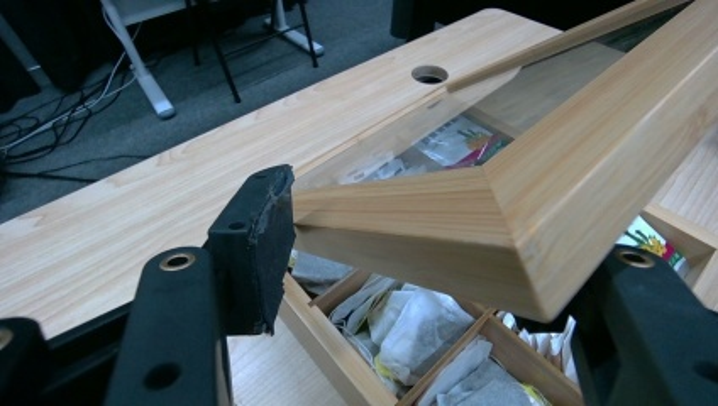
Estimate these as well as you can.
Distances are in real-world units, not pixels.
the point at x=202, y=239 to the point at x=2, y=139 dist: 1764 mm.
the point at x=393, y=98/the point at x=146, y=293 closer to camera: The point at x=146, y=293.
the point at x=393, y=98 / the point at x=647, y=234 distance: 310 mm.
